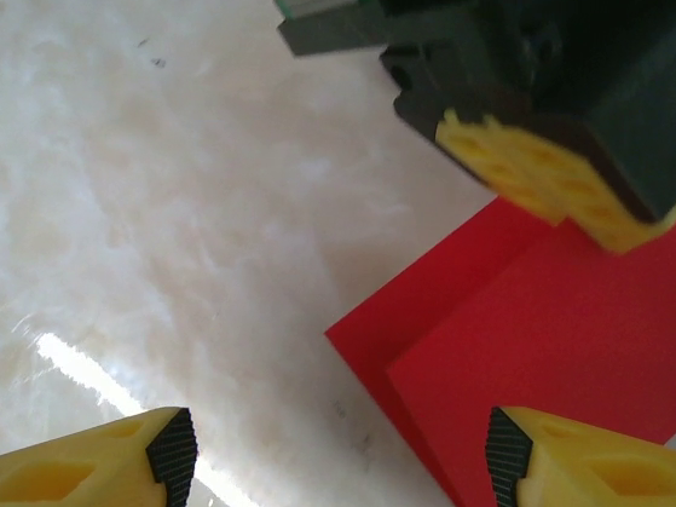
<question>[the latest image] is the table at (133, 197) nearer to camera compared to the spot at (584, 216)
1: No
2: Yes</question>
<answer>1</answer>
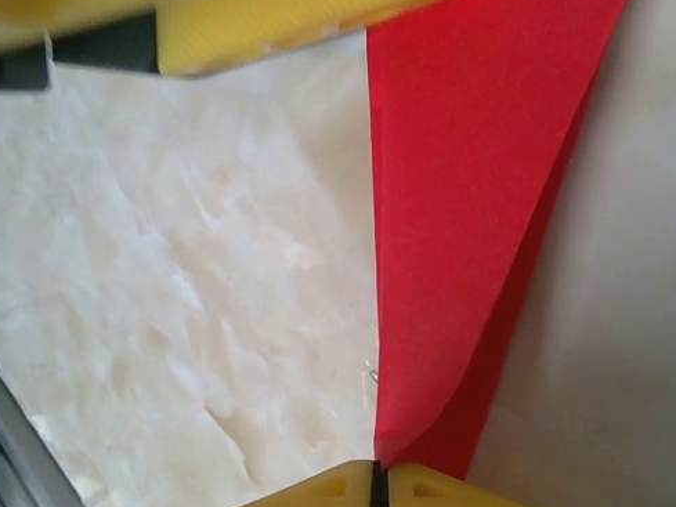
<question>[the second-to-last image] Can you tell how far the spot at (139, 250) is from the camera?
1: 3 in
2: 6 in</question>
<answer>2</answer>
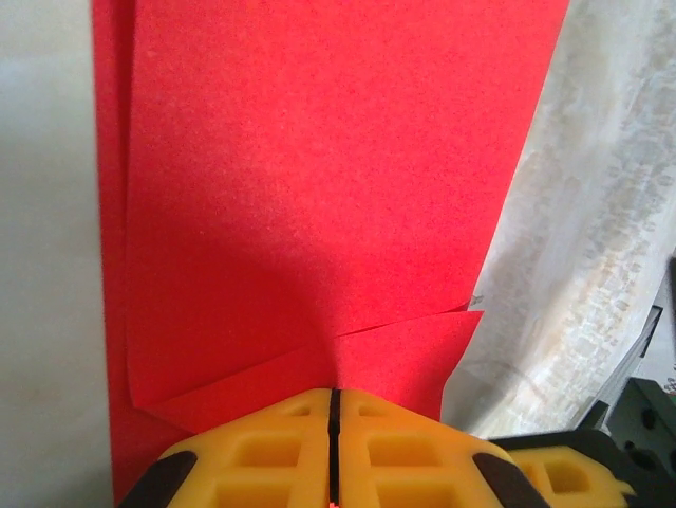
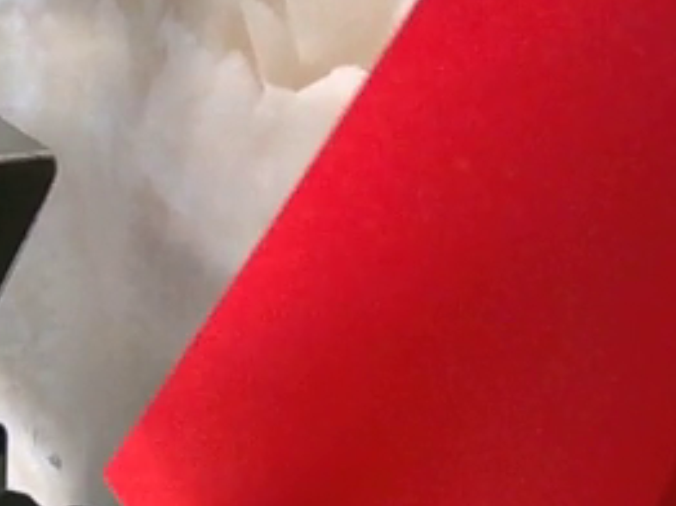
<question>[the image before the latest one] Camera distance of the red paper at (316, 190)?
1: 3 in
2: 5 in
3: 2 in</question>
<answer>1</answer>
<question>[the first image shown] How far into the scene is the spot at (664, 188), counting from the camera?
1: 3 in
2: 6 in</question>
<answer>1</answer>
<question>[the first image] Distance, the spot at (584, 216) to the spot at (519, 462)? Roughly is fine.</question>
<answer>2 in</answer>
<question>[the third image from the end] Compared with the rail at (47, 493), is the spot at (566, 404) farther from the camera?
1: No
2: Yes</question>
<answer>1</answer>
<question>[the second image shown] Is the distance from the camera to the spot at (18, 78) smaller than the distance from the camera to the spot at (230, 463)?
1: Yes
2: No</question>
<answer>1</answer>
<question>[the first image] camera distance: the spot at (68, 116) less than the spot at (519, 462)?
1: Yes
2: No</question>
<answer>2</answer>
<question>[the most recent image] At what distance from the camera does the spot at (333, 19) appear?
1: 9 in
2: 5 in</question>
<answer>2</answer>
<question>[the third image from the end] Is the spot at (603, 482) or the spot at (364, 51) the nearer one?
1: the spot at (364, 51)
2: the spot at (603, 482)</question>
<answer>2</answer>
